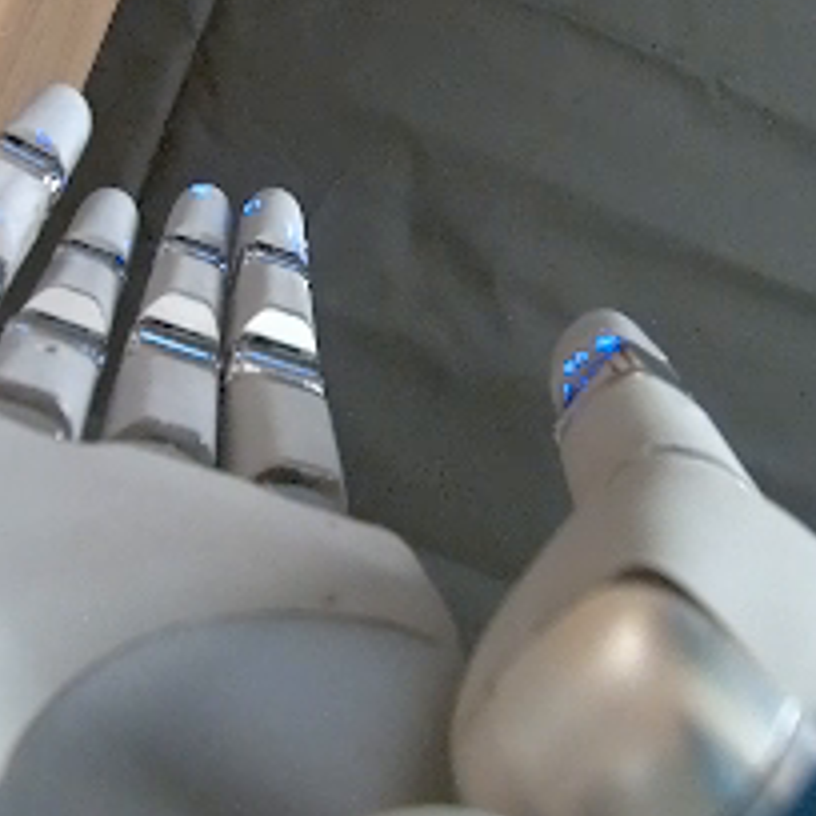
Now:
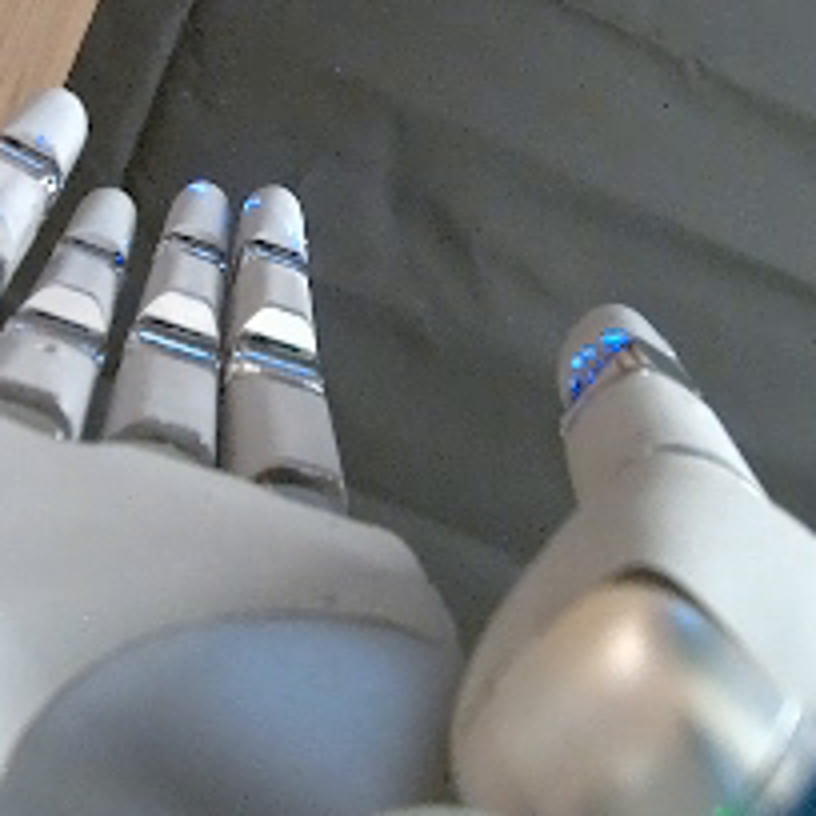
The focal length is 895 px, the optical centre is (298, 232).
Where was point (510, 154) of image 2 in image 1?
[530, 179]
